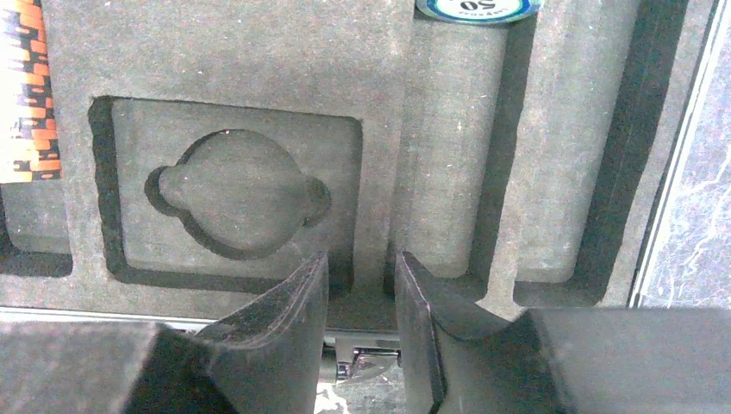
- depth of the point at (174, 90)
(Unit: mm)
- Roughly 119 millimeters
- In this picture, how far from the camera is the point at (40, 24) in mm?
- Roughly 112 millimeters
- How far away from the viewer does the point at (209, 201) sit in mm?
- Roughly 146 millimeters
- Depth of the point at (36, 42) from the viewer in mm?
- Roughly 112 millimeters
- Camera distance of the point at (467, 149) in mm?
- Roughly 145 millimeters
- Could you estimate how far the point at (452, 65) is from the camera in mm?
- Roughly 136 millimeters
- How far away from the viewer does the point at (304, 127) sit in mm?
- Roughly 130 millimeters
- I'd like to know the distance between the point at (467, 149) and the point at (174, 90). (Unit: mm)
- Roughly 105 millimeters
